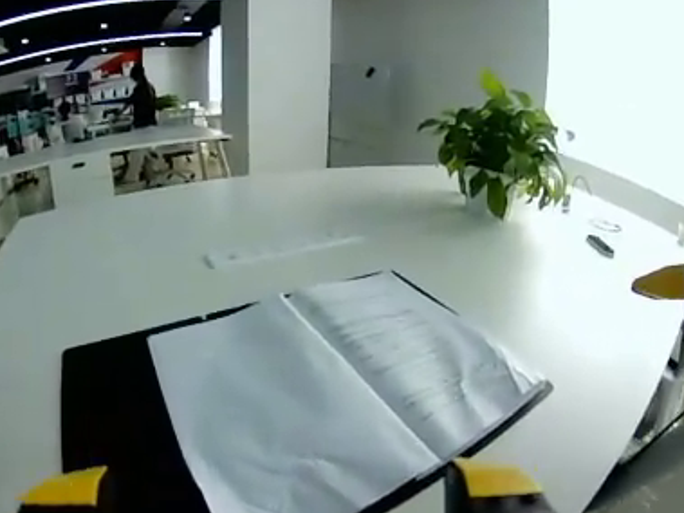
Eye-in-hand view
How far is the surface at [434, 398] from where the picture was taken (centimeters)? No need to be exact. I'd say 34 centimeters.
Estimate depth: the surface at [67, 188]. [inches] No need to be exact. Estimated at 73 inches.
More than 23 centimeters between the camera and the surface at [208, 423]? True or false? True.
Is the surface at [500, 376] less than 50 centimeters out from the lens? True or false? True.
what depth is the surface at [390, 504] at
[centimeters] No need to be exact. 24 centimeters.
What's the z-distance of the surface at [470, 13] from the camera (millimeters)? Roughly 2425 millimeters from the viewpoint.
